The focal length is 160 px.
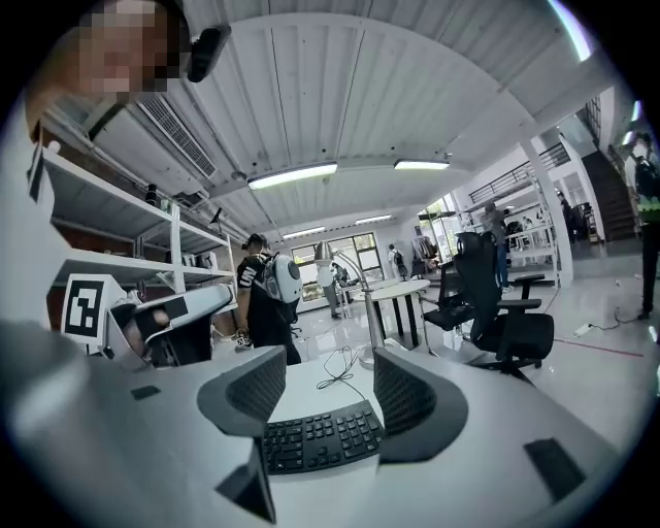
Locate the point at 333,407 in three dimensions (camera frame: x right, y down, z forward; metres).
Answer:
(0.015, 0.345, 0.314)

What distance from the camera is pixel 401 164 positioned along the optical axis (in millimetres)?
2027

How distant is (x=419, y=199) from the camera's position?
418.4cm

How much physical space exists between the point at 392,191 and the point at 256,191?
10.418ft

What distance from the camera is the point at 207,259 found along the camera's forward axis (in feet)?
4.757

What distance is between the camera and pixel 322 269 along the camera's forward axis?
0.435 meters

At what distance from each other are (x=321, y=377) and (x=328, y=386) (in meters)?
0.053

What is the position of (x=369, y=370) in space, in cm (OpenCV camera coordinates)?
(13.3, 32.1, 43.6)

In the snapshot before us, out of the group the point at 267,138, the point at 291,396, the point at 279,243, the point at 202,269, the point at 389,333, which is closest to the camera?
the point at 291,396

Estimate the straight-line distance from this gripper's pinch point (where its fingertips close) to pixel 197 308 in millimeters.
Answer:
124

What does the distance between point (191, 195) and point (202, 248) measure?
0.732 meters

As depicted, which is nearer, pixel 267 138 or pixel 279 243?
pixel 267 138

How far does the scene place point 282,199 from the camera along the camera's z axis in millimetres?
2943

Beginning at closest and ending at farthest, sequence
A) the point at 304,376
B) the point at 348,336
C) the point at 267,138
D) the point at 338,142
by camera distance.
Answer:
the point at 304,376 → the point at 267,138 → the point at 338,142 → the point at 348,336

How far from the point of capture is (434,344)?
1526 millimetres

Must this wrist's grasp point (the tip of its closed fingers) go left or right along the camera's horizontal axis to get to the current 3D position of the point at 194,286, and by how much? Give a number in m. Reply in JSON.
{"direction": "left", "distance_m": 1.751}

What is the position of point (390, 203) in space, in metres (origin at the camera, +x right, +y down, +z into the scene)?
(1.795, -1.879, 4.110)

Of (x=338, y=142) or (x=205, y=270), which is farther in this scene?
(x=338, y=142)

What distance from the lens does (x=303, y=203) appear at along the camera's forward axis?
3.340 metres

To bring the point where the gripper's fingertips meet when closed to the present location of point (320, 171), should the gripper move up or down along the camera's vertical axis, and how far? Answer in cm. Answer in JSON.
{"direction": "up", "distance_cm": 134.8}

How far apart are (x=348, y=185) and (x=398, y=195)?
1.796 m

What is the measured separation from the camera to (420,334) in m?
1.847

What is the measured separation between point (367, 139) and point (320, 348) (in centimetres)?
327.4

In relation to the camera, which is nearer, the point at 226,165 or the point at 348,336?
the point at 226,165

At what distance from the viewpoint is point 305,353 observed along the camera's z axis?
90.06 inches

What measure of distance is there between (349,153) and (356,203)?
1.880 metres

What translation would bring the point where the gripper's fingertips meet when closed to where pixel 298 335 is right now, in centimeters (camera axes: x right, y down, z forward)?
(-60.9, 135.9, 303.8)
